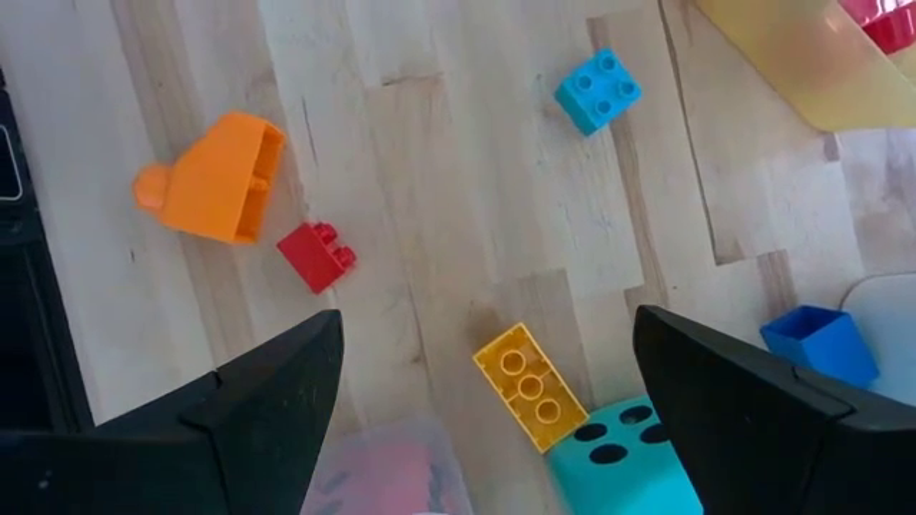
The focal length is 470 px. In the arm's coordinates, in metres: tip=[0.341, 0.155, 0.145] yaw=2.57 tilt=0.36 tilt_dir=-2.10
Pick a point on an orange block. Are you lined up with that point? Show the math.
Orange block: pixel (215, 180)
Where the gripper would land: (479, 288)
Gap right in the image ~ -0.129 m
Gap up in the image ~ 0.055 m
Image right, in the arm's axes = (cos(yaw), sin(yaw)) = (cos(2.57), sin(2.57)) = (-0.841, 0.541)
Image up, in the arm's axes = (-sin(yaw), cos(yaw)) = (-0.541, -0.841)
Move = gap right * image right + gap up * image up = -0.129 * (-0.841, 0.541) + 0.055 * (-0.541, -0.841) = (0.079, -0.116) m
Goal = tip + move = (0.341, 0.155) + (0.079, -0.116) = (0.420, 0.039) m
Distance to move = sqrt(0.079**2 + (-0.116)**2) = 0.140 m
Lined up (within 0.02 m)? 0.140 >= 0.02, so no
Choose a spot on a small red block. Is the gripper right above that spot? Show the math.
Small red block: pixel (317, 258)
Where the gripper would land: (479, 288)
Gap right in the image ~ -0.081 m
Gap up in the image ~ 0.017 m
Image right, in the arm's axes = (cos(yaw), sin(yaw)) = (cos(2.57), sin(2.57)) = (-0.841, 0.541)
Image up, in the arm's axes = (-sin(yaw), cos(yaw)) = (-0.541, -0.841)
Move = gap right * image right + gap up * image up = -0.081 * (-0.841, 0.541) + 0.017 * (-0.541, -0.841) = (0.059, -0.058) m
Goal = tip + move = (0.341, 0.155) + (0.059, -0.058) = (0.400, 0.097) m
Distance to move = sqrt(0.059**2 + (-0.058)**2) = 0.083 m
Lined up (within 0.02 m)? 0.083 >= 0.02, so no
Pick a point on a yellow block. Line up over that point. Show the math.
Yellow block: pixel (530, 385)
Where the gripper would land: (479, 288)
Gap right in the image ~ 0.027 m
Gap up in the image ~ -0.051 m
Image right, in the arm's axes = (cos(yaw), sin(yaw)) = (cos(2.57), sin(2.57)) = (-0.841, 0.541)
Image up, in the arm's axes = (-sin(yaw), cos(yaw)) = (-0.541, -0.841)
Move = gap right * image right + gap up * image up = 0.027 * (-0.841, 0.541) + (-0.051) * (-0.541, -0.841) = (0.005, 0.057) m
Goal = tip + move = (0.341, 0.155) + (0.005, 0.057) = (0.346, 0.212) m
Distance to move = sqrt(0.005**2 + 0.057**2) = 0.057 m
Lined up already (within 0.02 m)? 0.057 >= 0.02, so no
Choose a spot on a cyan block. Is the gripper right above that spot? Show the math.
Cyan block: pixel (598, 90)
Where the gripper would land: (479, 288)
Gap right in the image ~ 0.063 m
Gap up in the image ~ 0.106 m
Image right, in the arm's axes = (cos(yaw), sin(yaw)) = (cos(2.57), sin(2.57)) = (-0.841, 0.541)
Image up, in the arm's axes = (-sin(yaw), cos(yaw)) = (-0.541, -0.841)
Move = gap right * image right + gap up * image up = 0.063 * (-0.841, 0.541) + 0.106 * (-0.541, -0.841) = (-0.110, -0.055) m
Goal = tip + move = (0.341, 0.155) + (-0.110, -0.055) = (0.231, 0.100) m
Distance to move = sqrt((-0.110)**2 + (-0.055)**2) = 0.123 m
Lined up (within 0.02 m)? 0.123 >= 0.02, so no
